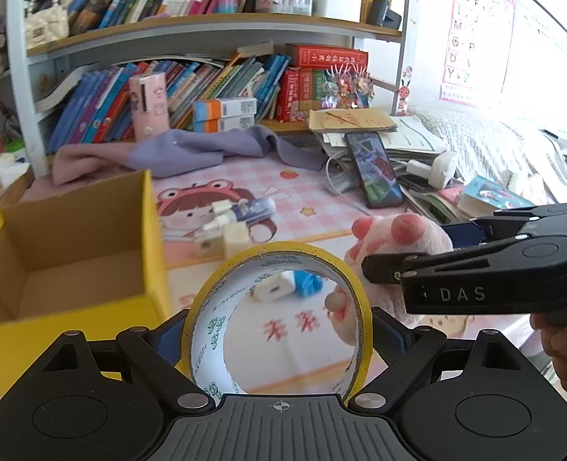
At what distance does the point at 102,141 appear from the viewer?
644 mm

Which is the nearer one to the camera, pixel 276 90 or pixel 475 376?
pixel 475 376

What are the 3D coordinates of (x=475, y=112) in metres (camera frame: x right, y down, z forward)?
(0.916, -0.573, 1.151)

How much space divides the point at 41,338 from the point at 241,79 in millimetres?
692

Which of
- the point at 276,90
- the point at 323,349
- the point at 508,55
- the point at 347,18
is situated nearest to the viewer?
the point at 323,349

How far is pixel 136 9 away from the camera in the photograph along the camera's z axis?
491 millimetres

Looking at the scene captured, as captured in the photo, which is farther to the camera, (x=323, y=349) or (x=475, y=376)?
(x=323, y=349)

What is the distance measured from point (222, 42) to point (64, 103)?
0.452m

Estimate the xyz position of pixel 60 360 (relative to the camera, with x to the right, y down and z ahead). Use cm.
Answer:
(-7.1, 4.1, 6.9)

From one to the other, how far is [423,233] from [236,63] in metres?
0.708

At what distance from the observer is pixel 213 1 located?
538 mm

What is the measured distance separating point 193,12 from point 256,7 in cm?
14.7

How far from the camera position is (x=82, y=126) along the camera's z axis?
23.64 inches

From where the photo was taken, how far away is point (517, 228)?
15.3 centimetres

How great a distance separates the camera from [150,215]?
0.996ft

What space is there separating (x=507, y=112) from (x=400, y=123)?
3.836ft

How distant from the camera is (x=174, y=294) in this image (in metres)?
0.340

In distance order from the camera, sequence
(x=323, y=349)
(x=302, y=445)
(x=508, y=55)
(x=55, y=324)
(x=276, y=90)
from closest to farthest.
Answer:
(x=302, y=445)
(x=55, y=324)
(x=323, y=349)
(x=276, y=90)
(x=508, y=55)

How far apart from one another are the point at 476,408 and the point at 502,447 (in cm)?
1.3

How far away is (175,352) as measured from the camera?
10.9 centimetres

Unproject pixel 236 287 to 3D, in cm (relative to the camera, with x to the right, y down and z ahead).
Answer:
(-2.1, 2.6, 13.5)

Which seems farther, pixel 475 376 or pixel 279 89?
pixel 279 89

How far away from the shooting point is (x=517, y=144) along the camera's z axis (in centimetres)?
107.8
